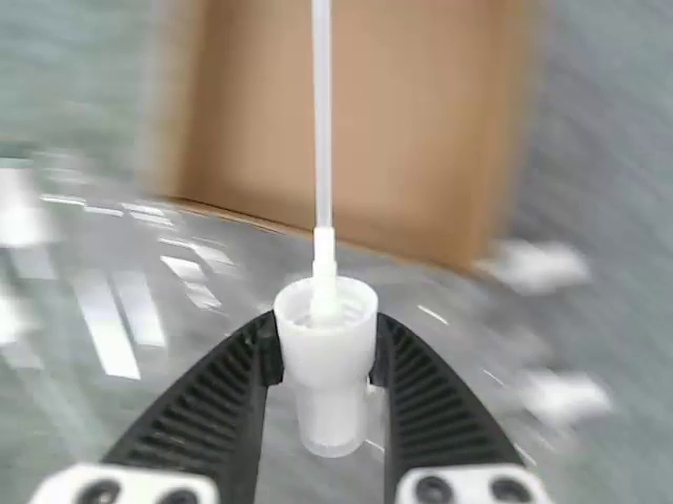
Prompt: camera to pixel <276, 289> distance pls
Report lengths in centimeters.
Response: 26.2 cm.

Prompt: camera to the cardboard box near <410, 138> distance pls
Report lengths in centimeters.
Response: 26.4 cm.

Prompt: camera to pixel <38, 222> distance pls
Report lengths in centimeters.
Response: 24.4 cm.

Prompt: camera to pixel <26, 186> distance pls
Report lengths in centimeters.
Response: 24.2 cm.

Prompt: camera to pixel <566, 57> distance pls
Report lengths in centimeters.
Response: 27.7 cm.

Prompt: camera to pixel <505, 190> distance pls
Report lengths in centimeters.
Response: 27.8 cm.

